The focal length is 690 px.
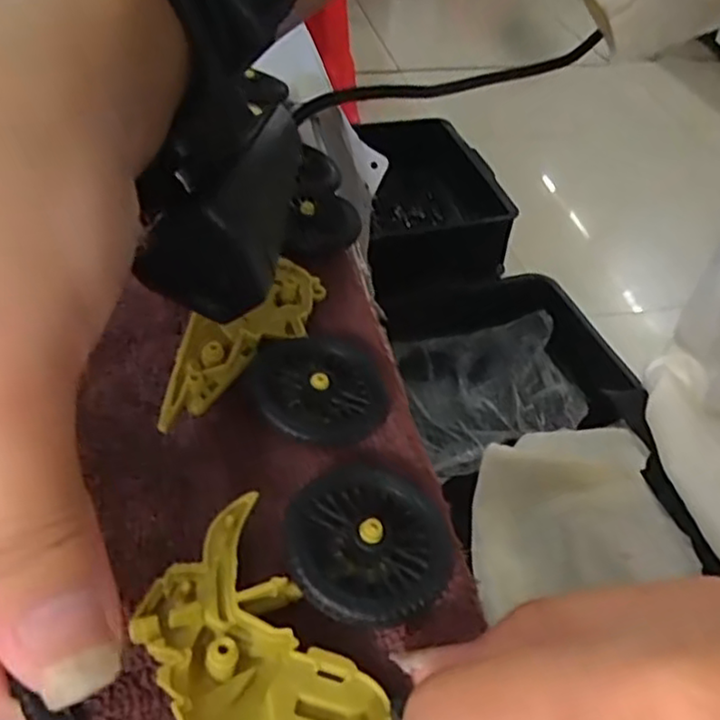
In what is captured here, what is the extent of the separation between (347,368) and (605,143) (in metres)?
1.520

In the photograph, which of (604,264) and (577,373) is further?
(604,264)

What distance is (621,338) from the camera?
1499mm

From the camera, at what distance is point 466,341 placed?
109.7 centimetres

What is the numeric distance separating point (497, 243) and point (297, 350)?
0.905 m

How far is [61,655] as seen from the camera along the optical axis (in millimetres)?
101

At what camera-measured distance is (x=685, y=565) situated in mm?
262

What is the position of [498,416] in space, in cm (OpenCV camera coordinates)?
(19.9, 8.1, 99.0)

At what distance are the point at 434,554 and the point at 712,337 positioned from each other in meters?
0.208

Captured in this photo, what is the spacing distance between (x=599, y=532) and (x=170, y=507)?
0.195 m

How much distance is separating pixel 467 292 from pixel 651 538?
2.695 ft

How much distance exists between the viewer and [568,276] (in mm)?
1659

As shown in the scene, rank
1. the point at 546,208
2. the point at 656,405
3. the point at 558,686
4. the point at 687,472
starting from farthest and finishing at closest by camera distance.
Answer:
the point at 546,208, the point at 656,405, the point at 687,472, the point at 558,686

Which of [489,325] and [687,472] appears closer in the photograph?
[687,472]

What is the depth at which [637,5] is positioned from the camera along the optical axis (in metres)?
0.268

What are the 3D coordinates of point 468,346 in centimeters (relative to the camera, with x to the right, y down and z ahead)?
(17.2, -2.1, 109.2)

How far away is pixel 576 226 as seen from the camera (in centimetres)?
158.1

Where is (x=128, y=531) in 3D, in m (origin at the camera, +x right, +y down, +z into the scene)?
(-0.056, 0.041, 0.165)

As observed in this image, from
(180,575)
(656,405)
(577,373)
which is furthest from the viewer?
(577,373)

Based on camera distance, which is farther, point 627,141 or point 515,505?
point 627,141

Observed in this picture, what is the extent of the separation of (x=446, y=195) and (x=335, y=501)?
3.544 ft

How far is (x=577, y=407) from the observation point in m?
1.010

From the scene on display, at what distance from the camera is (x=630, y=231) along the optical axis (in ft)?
5.565
